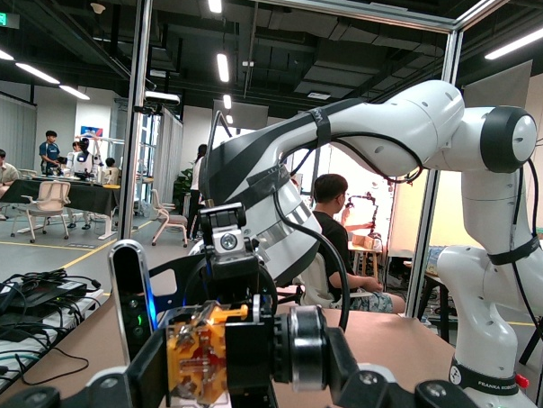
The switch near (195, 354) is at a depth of one hundred thirty-six millimetres.
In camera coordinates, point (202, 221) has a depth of two hundred fifty millimetres.
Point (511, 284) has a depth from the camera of six hundred sixty-eight millimetres.
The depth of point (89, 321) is one thousand sixty-four millimetres.
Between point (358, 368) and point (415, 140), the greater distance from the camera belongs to point (415, 140).
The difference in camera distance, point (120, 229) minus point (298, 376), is one thousand one hundred sixty-three millimetres.
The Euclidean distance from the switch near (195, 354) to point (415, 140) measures four hundred sixty-one millimetres.
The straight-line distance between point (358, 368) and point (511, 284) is seven hundred eight millimetres.
